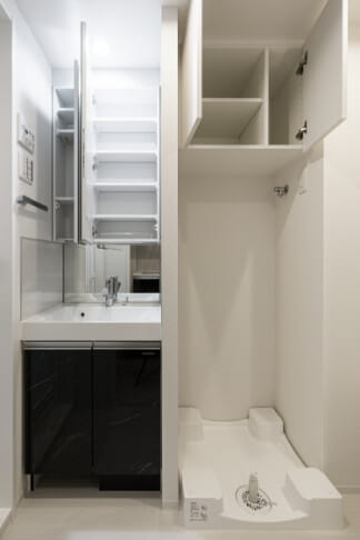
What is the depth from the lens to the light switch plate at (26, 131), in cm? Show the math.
Opposite edges: (18, 112), (33, 154)
Physical size across the line of sight: about 22.3 cm
Apparent size = sqrt((33 - 18)^2 + (154 - 112)^2) = 45 px
Focal length: about 340 px
Distance from the camera = focal length * physical size / apparent size = 340 * 22.3 / 45 = 168.5 cm
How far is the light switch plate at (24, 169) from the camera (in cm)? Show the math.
Opposite edges: (25, 151), (25, 183)
Physical size across the line of sight: about 16.1 cm
Apparent size = 183 - 151 = 32 px
Distance from the camera = focal length * physical size / apparent size = 340 * 16.1 / 32 = 171.1 cm
